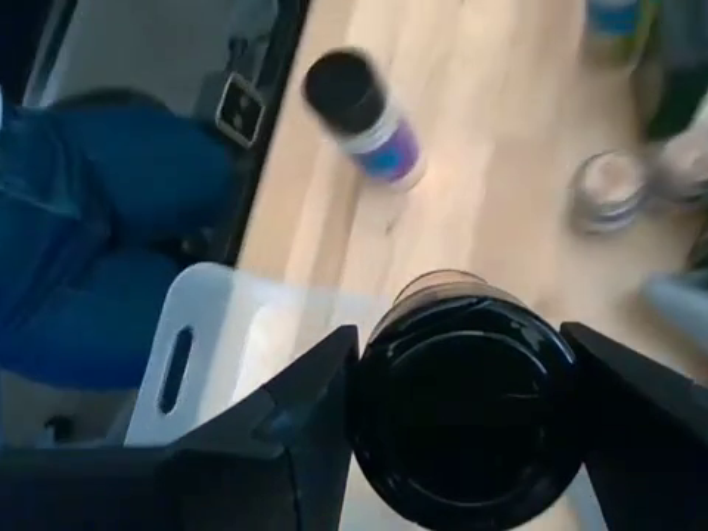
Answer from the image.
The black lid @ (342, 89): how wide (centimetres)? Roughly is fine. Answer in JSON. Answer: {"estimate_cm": 4}
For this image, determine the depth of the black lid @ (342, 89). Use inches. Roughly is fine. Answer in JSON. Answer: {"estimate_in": 10}
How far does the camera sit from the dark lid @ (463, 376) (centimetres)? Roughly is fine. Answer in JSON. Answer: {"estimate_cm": 8}
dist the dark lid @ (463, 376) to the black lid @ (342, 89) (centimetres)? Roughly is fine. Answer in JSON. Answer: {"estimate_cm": 22}
